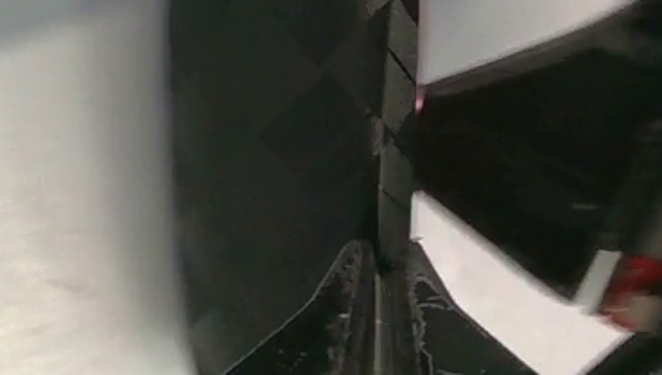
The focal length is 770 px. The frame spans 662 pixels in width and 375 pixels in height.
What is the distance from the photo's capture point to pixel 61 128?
0.615 ft

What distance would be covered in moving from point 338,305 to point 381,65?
0.076 meters

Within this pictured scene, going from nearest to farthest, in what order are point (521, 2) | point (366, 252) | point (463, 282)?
point (366, 252) < point (521, 2) < point (463, 282)

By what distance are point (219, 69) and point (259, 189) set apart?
0.030m

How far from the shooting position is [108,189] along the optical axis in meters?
0.199

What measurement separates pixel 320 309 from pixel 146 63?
110 mm

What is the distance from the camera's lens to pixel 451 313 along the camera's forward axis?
103 mm

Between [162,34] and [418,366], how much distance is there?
0.134 meters

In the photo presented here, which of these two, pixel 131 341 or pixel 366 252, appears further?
pixel 131 341

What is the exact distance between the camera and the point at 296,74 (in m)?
0.173

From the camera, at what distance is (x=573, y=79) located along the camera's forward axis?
176 millimetres

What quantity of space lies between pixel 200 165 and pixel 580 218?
0.093 metres

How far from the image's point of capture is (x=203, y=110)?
18.8 centimetres

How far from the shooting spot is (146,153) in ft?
0.662

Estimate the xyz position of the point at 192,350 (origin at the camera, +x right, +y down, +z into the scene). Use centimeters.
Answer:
(-3.8, 4.6, 22.1)

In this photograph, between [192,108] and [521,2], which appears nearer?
[192,108]

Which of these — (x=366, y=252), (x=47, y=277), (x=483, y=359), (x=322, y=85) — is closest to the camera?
(x=483, y=359)

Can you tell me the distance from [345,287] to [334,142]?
0.065 m

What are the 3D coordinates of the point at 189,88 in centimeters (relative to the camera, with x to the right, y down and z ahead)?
(-3.4, -2.4, 19.1)

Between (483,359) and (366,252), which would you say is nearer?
(483,359)

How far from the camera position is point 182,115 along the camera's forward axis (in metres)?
0.195

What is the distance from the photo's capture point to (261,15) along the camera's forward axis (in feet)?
0.570

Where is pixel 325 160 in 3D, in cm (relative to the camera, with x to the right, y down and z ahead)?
(-0.1, -0.6, 17.5)
